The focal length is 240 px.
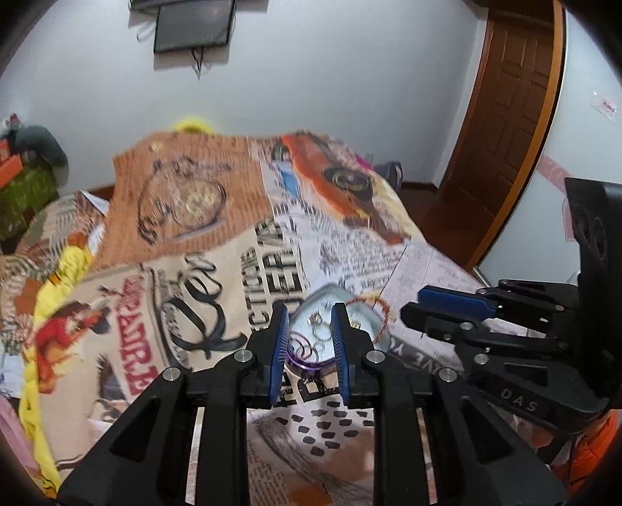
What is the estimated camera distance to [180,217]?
449 mm

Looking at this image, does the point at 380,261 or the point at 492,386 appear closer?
the point at 492,386

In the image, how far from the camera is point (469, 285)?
30.9 cm

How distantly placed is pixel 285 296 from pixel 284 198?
27.4cm

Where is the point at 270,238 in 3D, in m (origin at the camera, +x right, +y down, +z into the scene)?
(-0.060, -0.018, 0.349)

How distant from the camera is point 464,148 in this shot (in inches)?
63.00

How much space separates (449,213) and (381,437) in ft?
7.356

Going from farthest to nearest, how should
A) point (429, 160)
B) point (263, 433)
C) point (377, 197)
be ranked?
point (429, 160)
point (377, 197)
point (263, 433)

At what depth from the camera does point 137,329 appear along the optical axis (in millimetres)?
197

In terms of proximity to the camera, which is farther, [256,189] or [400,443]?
[256,189]

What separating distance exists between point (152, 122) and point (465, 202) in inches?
92.09

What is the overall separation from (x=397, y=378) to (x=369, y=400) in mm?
12

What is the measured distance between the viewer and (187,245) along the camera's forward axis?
417 millimetres

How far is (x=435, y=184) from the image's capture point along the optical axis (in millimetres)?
2029

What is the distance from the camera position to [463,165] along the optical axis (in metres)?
1.658

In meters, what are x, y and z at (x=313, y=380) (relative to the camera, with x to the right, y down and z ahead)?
(0.002, 0.120, 0.199)

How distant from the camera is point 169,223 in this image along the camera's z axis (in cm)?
43.1

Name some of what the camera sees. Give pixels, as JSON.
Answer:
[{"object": "door", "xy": [505, 117]}, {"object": "rings", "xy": [303, 346]}]
